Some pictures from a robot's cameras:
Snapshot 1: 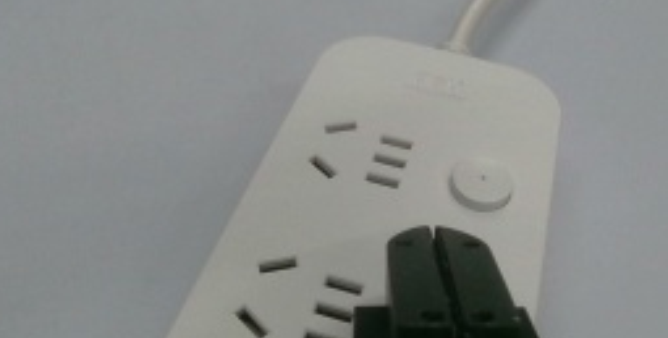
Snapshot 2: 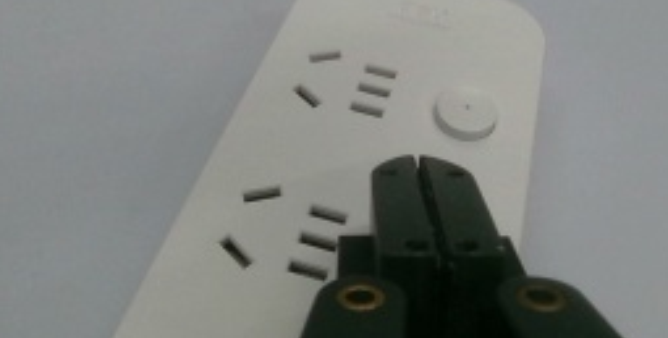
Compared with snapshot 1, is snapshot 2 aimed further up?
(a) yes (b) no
b
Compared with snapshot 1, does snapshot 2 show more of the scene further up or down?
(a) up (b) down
b
